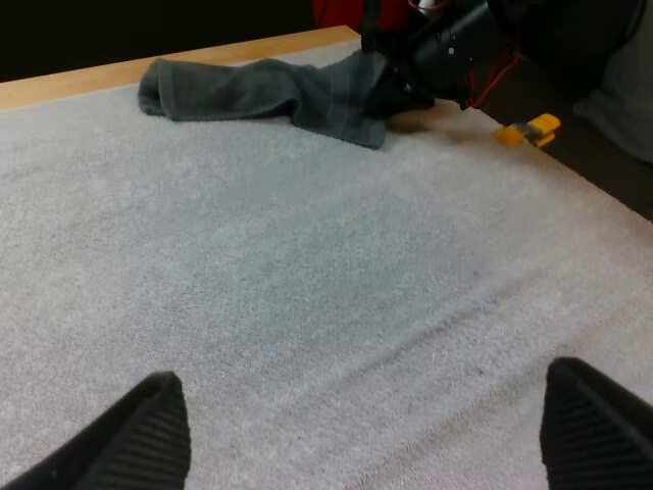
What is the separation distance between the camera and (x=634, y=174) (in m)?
1.191

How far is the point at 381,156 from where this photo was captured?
67.0 centimetres

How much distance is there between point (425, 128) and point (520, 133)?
121 mm

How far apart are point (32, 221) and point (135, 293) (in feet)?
0.385

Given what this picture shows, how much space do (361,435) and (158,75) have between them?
17.08 inches

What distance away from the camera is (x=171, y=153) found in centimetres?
60.9

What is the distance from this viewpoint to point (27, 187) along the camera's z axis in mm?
537

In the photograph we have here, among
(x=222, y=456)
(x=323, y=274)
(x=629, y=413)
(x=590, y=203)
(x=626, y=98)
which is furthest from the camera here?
(x=626, y=98)

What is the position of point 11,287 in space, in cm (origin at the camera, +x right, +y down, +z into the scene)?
(-23.9, 2.3, 45.7)

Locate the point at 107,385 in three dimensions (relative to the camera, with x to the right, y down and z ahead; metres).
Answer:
(-0.152, 0.085, 0.410)

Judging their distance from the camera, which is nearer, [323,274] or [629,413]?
[629,413]

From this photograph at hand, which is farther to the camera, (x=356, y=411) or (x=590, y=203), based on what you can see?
(x=590, y=203)

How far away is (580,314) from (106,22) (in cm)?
70.6

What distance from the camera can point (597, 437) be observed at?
86 mm

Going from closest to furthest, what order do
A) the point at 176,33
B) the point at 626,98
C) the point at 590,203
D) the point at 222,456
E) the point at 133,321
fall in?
the point at 222,456
the point at 133,321
the point at 590,203
the point at 176,33
the point at 626,98

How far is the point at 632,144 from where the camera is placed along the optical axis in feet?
4.009

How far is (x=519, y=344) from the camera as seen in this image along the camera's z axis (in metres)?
0.500

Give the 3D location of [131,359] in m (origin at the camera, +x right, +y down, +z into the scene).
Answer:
(-0.143, 0.071, 0.428)

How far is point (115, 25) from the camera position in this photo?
852 millimetres

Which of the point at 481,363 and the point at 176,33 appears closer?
the point at 481,363

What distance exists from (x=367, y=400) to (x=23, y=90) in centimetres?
48.6

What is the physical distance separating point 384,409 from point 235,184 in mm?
269

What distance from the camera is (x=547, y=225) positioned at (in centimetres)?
62.9
